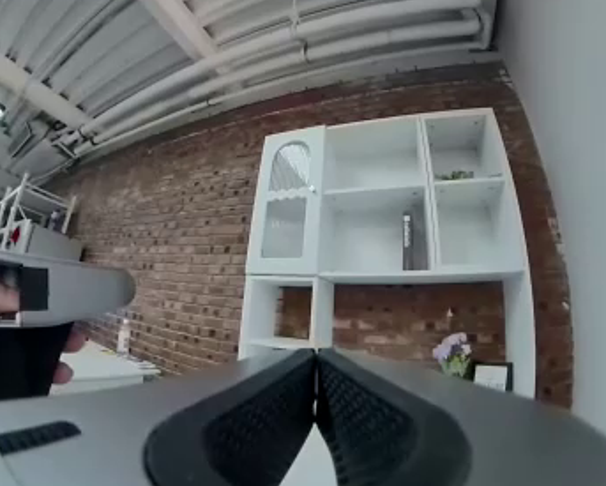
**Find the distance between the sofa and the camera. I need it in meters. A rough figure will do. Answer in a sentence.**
I can't tell, because I don't see any sofa.

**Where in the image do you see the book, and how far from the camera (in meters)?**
(x=407, y=241), 0.9 metres

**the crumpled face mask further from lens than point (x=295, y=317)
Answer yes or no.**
I can't tell, because I don't see any crumpled face mask.

